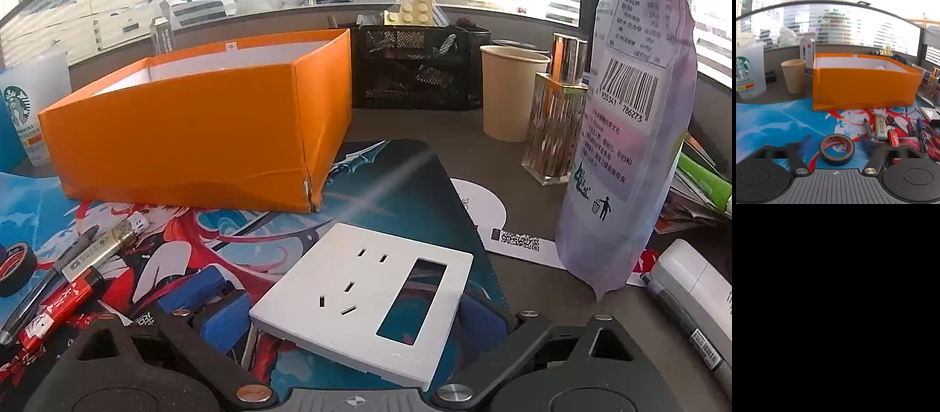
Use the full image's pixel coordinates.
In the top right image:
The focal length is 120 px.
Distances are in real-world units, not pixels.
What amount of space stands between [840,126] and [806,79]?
287mm

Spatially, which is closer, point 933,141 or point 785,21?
point 933,141

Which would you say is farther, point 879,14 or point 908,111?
point 879,14

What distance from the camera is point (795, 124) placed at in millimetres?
228

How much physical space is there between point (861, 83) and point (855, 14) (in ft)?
1.364

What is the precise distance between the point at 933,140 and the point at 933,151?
33 millimetres

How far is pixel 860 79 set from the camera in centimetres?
23.5

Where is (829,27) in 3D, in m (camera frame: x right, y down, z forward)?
(-0.036, -0.331, 0.445)

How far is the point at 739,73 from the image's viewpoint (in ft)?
0.824

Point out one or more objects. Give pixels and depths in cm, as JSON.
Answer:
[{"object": "open orange box", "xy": [861, 81], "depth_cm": 23.9}, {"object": "black tape roll", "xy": [837, 150], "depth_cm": 18.2}, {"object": "paper cup", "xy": [794, 76], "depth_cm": 31.5}, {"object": "white lighter", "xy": [881, 127], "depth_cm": 21.9}, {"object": "red lighter", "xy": [893, 138], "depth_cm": 19.1}]

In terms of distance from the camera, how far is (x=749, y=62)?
10.06 inches

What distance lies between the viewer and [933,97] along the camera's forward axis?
38.8cm

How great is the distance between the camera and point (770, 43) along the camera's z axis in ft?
1.356

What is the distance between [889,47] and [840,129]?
1.752 ft

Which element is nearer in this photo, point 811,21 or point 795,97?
point 795,97

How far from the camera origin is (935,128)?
22.4 centimetres

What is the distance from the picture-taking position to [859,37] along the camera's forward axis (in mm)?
495

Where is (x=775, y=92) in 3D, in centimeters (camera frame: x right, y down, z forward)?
(-20.7, -3.6, 35.3)
